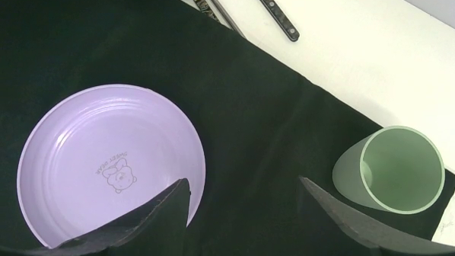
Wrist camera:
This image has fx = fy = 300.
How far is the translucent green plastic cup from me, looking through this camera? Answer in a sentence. The camera is 32.9 centimeters from the translucent green plastic cup.
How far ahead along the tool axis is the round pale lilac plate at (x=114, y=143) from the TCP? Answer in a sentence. I'd say 14.3 centimeters.
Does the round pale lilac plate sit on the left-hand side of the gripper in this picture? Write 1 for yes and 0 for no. 1
